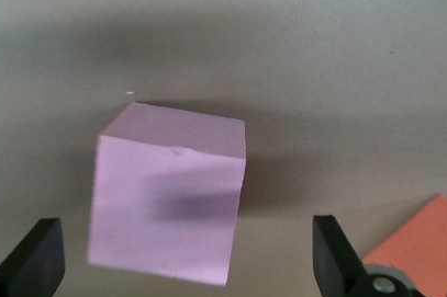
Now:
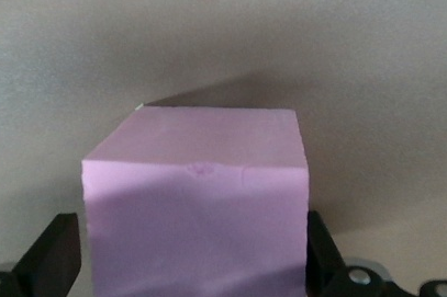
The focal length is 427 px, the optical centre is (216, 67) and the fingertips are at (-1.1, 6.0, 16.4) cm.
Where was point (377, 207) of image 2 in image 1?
[278, 204]
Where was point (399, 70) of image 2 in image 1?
[316, 112]
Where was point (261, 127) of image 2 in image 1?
[220, 129]
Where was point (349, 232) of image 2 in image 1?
[255, 218]
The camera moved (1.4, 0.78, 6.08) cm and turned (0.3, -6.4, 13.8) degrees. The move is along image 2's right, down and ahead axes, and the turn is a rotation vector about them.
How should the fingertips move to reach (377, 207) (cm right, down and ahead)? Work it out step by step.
In image 1: (278, 204)
Lens distortion: small
Without the rotation = (278, 204) rotated by (-0.3, 6.4, -13.8) degrees = (360, 185)
Disparity in y = 185 - 207 = -22 px
Pixels from centre = 185 - 67 = 118 px
Depth = (focal length * move down - pixels from centre * move ahead) / disparity = (427 * 0.78 - 118 * 6.08) / (-22) = (333.06 - 717.44) / (-22) = -384.38 / (-22) = 17.5 cm
Right of the camera = (x - centre x) * depth / focal length = (377 - 216) * 17.5 / 427 = 6.6 cm
Down from the camera = (y - centre y) * depth / focal length = (207 - 67) * 17.5 / 427 = 5.7 cm
From the fingertips = (right, down, depth) - fingertips = (6.6, 5.7, 17.5) - (-1.1, 6.0, 16.4) = (7.7, -0.3, 1.1) cm
Between the fingers? no
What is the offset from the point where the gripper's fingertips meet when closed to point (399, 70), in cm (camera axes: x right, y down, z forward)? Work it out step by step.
In image 1: (316, 112)
Lens distortion: small
Without the rotation = (316, 112) rotated by (-0.3, 6.4, -13.8) degrees = (376, 84)
Disparity in x = 376 - 399 = -23 px
Pixels from centre = 376 - 216 = 160 px
Depth = (focal length * move right - pixels from centre * move ahead) / disparity = (427 * 1.4 - 160 * 6.08) / (-23) = (597.8 - 972.8) / (-23) = -375 / (-23) = 16.3 cm
Right of the camera = (x - centre x) * depth / focal length = (399 - 216) * 16.3 / 427 = 7.0 cm
Down from the camera = (y - centre y) * depth / focal length = (70 - 67) * 16.3 / 427 = 0.1 cm
From the fingertips = (right, down, depth) - fingertips = (7.0, 0.1, 16.3) - (-1.1, 6.0, 16.4) = (8.1, -5.9, -0.1) cm
Between the fingers? no
